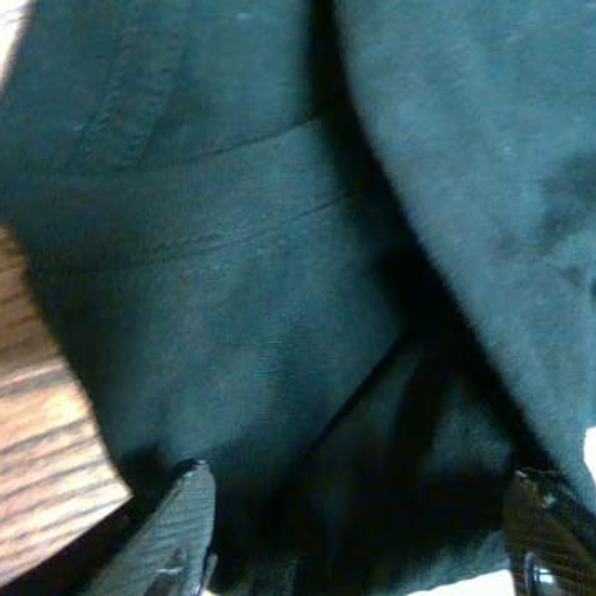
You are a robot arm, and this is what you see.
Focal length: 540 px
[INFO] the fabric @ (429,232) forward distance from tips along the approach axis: 5.2 cm
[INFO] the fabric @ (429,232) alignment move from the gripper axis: Right: 1.7 cm / up: 3.0 cm
